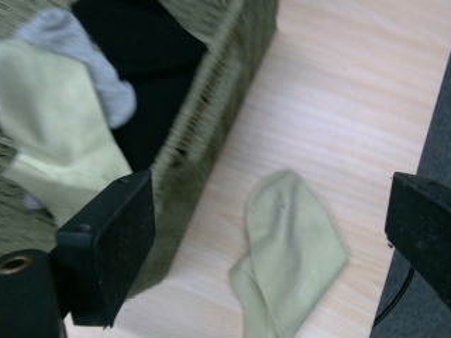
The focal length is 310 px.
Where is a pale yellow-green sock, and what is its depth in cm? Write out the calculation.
Pixel: (288, 271)
Edges: (249, 249), (340, 270)
Apparent size = √((340 - 249)² + (270 - 249)²) = 93 px
Actual size ≈ 7.7 cm
Distance = focal length × actual size / apparent size = 310 × 7.7 / 93 = 25.7 cm
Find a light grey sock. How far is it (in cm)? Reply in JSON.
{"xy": [54, 31], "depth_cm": 27.8}
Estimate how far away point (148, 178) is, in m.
0.090
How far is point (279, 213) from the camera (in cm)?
26.3
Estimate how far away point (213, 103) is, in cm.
20.0
